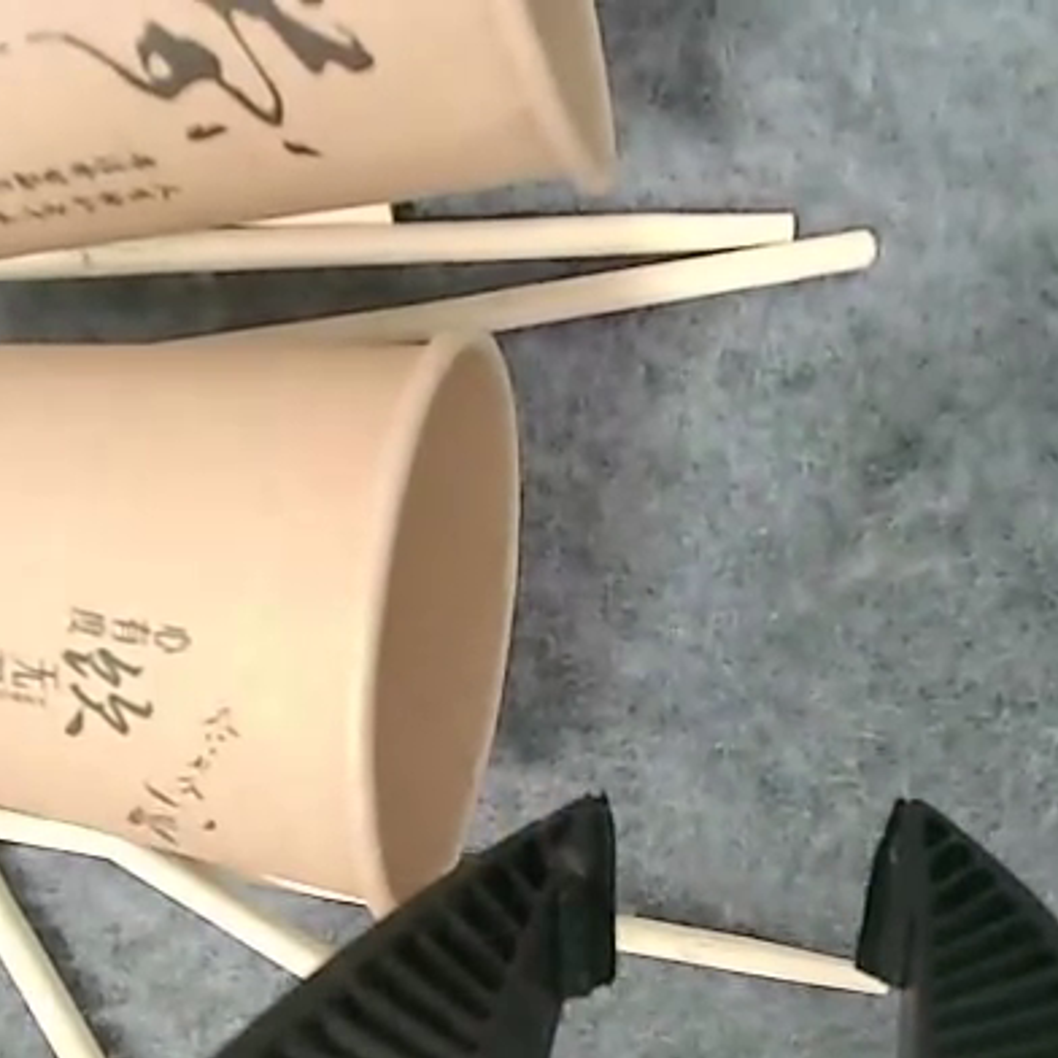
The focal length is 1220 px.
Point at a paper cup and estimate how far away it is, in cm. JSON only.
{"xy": [174, 600], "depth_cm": 12.7}
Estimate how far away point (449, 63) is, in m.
0.121
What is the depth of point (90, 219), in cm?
14.2
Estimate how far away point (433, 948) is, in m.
0.107
